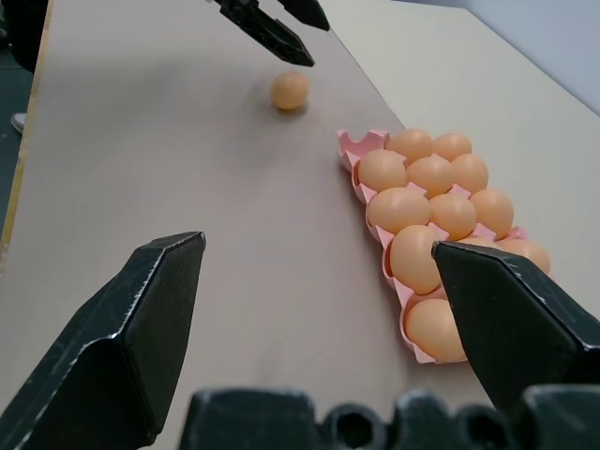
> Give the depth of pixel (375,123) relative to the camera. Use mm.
434 mm or so.
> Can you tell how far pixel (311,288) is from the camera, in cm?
Looks like 26.9 cm.
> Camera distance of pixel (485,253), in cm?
8.0 cm.
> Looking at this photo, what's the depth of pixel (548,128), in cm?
Depth: 51.7 cm.
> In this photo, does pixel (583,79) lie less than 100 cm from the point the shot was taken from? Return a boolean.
True
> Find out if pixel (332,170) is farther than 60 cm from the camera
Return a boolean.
False
